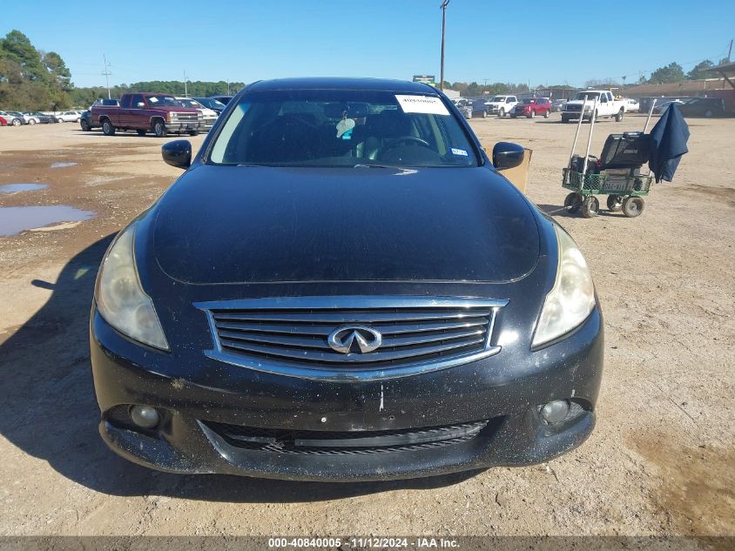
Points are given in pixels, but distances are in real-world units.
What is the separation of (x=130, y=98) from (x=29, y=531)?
24.4 meters

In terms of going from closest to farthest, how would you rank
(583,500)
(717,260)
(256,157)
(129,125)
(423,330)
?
(423,330), (583,500), (256,157), (717,260), (129,125)

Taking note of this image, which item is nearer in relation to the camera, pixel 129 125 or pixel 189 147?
pixel 189 147

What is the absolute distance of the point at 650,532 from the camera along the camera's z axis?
76.7 inches

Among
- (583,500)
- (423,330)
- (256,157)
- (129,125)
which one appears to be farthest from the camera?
(129,125)

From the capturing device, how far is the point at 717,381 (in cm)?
298

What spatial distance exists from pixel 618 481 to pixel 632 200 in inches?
232

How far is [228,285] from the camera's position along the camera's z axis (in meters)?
1.83

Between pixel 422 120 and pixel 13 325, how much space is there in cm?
299

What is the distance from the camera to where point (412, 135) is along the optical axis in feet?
11.0

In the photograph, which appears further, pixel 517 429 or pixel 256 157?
pixel 256 157

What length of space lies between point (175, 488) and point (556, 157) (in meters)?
14.1

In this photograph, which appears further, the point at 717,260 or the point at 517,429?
the point at 717,260

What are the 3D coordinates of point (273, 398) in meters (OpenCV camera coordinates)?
(-0.29, 0.38, 1.71)

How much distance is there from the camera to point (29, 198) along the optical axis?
847cm

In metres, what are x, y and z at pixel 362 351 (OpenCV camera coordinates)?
(-0.02, 0.24, 1.72)

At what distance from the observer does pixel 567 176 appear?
24.5 feet

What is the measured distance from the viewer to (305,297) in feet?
5.82

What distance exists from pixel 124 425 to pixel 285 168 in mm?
1540

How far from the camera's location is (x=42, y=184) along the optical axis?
980 centimetres

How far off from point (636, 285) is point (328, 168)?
299cm

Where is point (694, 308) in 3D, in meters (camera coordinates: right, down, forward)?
(2.40, 0.24, 4.03)

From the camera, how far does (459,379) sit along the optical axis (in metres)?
1.74
